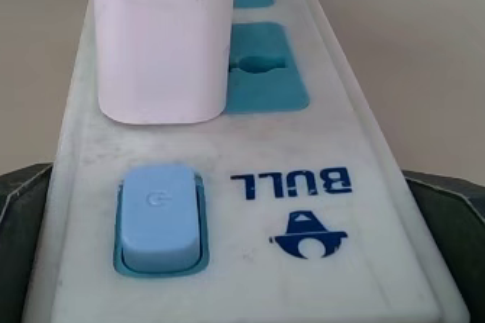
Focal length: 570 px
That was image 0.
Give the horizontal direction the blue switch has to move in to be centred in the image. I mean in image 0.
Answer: Right
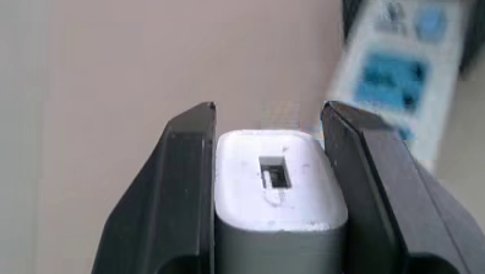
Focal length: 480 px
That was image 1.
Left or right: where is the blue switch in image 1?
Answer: Right
